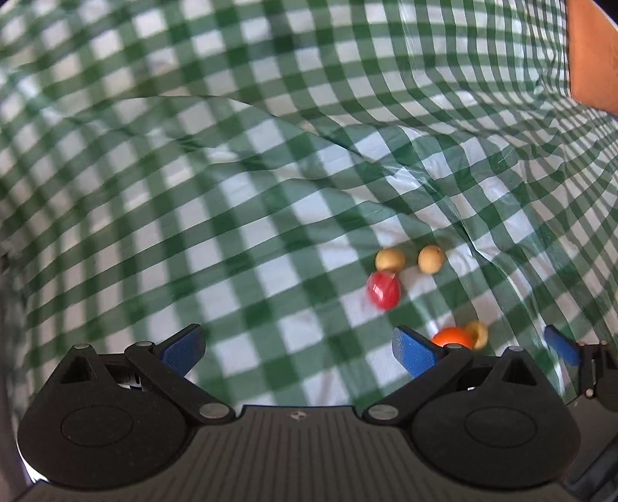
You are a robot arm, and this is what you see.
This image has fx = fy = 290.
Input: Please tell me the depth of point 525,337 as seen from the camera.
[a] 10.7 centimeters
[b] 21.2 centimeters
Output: b
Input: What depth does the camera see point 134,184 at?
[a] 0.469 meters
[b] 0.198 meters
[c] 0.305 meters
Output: c
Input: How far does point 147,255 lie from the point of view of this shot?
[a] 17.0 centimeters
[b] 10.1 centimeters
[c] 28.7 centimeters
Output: c
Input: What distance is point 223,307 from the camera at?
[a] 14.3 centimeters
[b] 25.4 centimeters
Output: b
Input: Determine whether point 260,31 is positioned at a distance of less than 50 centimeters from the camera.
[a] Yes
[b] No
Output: a
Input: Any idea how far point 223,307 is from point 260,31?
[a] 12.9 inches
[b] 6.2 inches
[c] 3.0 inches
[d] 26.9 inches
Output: a
